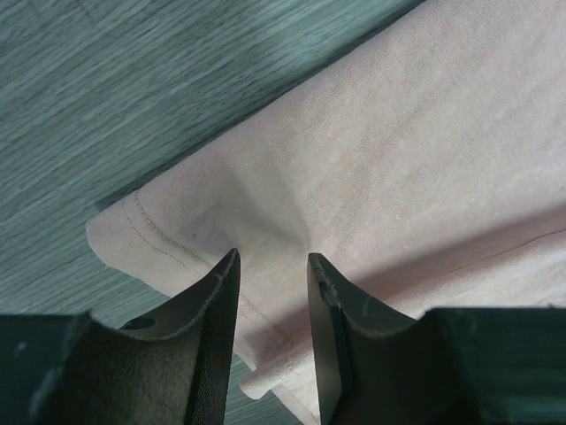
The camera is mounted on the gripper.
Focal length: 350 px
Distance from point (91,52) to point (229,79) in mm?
~46 mm
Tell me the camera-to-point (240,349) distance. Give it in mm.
~192 mm
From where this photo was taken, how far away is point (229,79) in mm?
~124 mm
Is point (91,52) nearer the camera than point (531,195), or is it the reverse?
Point (91,52)
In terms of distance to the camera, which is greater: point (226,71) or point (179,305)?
Point (226,71)
